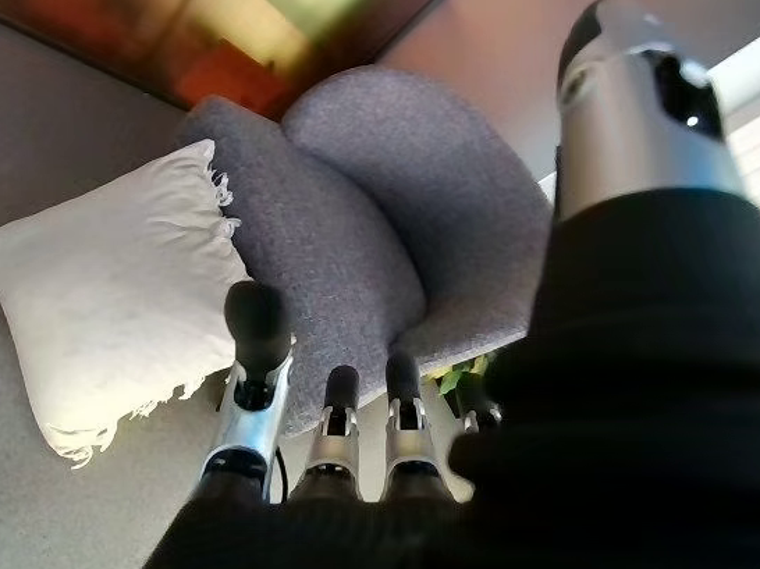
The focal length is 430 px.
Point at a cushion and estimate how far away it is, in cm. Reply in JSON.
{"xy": [117, 298], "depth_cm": 60.3}
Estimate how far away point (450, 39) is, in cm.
145.2
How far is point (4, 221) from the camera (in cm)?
75.8
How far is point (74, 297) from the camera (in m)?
0.611
